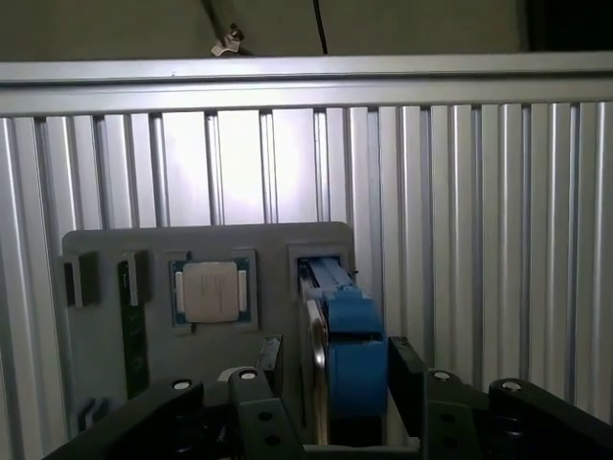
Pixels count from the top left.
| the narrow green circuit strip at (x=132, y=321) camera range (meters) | 0.255 |
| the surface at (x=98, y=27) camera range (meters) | 0.960 |
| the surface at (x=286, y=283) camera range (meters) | 0.273 |
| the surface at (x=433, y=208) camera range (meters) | 0.286 |
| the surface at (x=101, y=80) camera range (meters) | 0.258 |
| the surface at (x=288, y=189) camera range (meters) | 0.277 |
